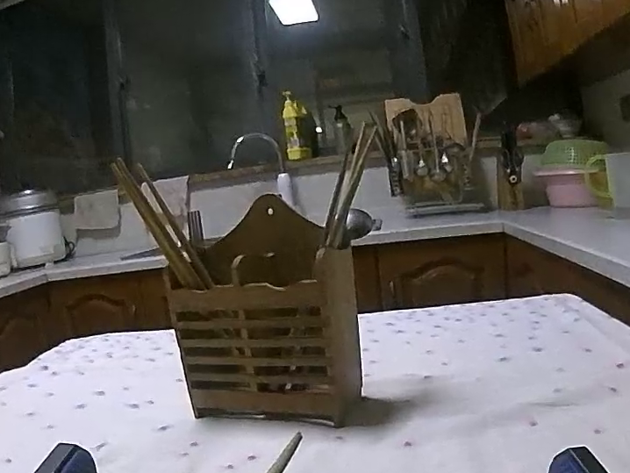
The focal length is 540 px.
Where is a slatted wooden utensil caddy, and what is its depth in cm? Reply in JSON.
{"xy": [270, 345], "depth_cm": 42.5}
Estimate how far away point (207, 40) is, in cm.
213.5
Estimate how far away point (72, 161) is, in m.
2.286
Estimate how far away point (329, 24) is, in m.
2.059
